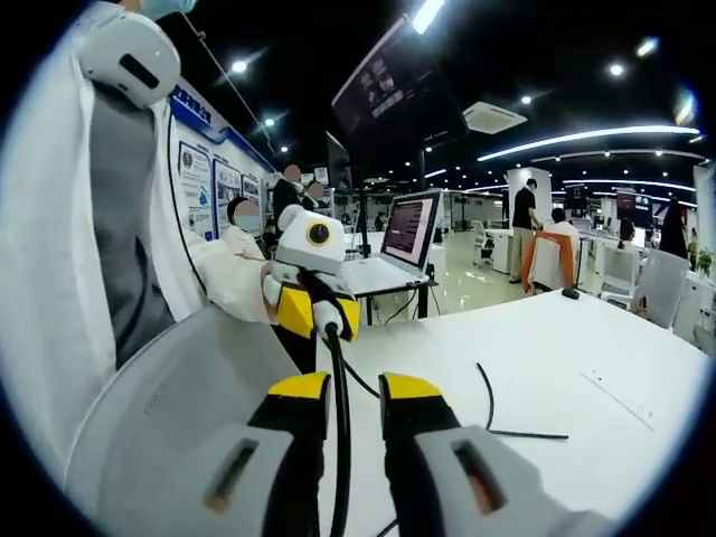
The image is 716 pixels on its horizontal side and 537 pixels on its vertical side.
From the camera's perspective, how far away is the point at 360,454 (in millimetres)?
269

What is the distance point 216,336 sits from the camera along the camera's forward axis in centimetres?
26.2

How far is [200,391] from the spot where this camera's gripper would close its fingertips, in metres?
0.208

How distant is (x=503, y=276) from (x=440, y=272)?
1.930 metres

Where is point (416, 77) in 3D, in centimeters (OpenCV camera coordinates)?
(13.9, -46.3, 41.7)

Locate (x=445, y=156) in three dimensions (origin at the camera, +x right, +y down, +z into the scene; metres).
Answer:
(1.851, -2.422, 4.374)

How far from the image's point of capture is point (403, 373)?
1.526 feet

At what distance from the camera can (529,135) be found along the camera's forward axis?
9.251 ft

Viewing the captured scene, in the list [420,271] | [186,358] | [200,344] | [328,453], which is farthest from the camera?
[420,271]

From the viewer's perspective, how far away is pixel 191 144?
157.1 cm

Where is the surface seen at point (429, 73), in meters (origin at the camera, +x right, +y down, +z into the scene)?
(0.160, -0.448, 0.381)

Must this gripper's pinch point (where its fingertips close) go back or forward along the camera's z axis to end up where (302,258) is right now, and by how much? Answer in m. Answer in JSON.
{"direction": "forward", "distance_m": 0.131}

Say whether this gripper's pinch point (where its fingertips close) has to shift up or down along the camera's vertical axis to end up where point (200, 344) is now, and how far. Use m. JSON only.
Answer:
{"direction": "down", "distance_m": 0.028}

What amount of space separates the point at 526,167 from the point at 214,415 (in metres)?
6.328

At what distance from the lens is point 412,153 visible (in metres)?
0.600

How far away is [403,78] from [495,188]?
5.488 meters

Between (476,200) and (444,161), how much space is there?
1147 millimetres

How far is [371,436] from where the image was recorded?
0.995ft

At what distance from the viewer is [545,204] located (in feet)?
13.437

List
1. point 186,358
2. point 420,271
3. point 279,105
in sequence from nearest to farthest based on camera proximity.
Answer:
point 186,358 → point 420,271 → point 279,105

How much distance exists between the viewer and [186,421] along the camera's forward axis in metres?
0.153

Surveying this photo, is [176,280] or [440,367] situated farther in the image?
[440,367]

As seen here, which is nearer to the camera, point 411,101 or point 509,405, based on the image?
point 509,405

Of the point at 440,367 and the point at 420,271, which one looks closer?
the point at 440,367

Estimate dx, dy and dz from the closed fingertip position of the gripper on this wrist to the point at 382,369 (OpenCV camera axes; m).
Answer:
(0.047, 0.157, 0.357)

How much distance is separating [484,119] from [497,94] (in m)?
0.486

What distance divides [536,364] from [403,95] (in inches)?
29.23
